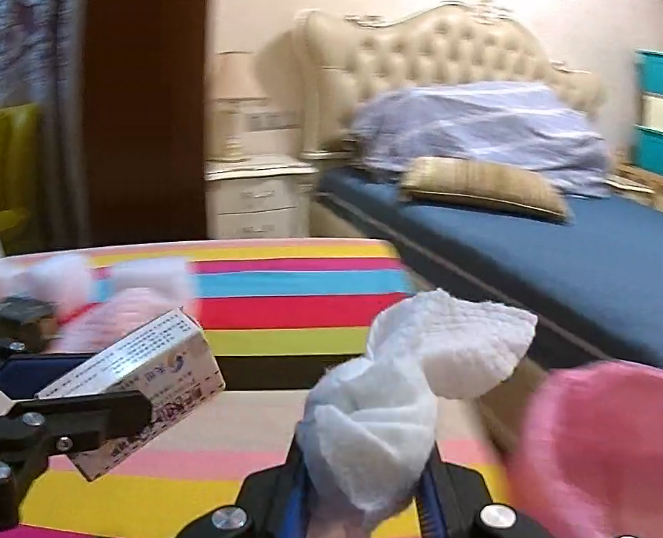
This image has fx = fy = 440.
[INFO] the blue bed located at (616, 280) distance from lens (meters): 0.88
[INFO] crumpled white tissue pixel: (401, 401)
